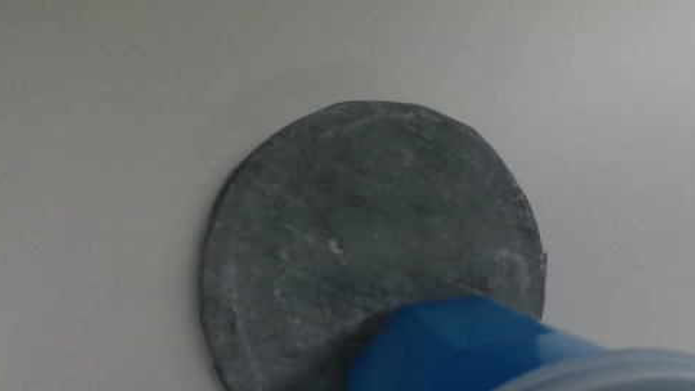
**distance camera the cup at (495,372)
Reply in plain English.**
Seen from the camera, the cup at (495,372) lies at a depth of 14.0 cm.

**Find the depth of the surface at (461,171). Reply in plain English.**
The depth at the surface at (461,171) is 16.2 cm.

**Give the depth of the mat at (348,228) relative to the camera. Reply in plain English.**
Looking through the camera, the mat at (348,228) is about 15.2 cm away.

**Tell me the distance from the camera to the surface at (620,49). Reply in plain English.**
The distance from the camera to the surface at (620,49) is 18.0 cm.

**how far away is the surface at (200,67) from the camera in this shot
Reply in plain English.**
The camera is separated from the surface at (200,67) by 15.1 cm.

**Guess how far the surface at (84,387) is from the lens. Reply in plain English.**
The z-distance from the camera to the surface at (84,387) is 14.4 cm.

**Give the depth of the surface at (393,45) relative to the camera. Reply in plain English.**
Looking through the camera, the surface at (393,45) is about 16.2 cm away.

